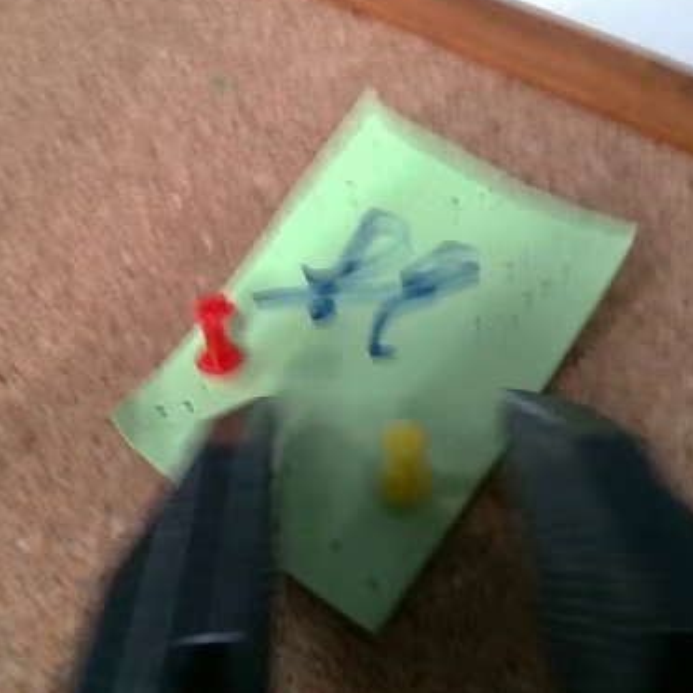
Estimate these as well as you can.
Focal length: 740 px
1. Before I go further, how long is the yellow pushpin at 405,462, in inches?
~0.5 inches
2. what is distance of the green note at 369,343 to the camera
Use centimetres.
~11.5 centimetres
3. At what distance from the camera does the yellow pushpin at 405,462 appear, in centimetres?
~10.5 centimetres
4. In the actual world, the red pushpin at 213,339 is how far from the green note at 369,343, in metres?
~0.024 metres
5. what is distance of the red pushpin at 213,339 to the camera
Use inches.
~4.4 inches
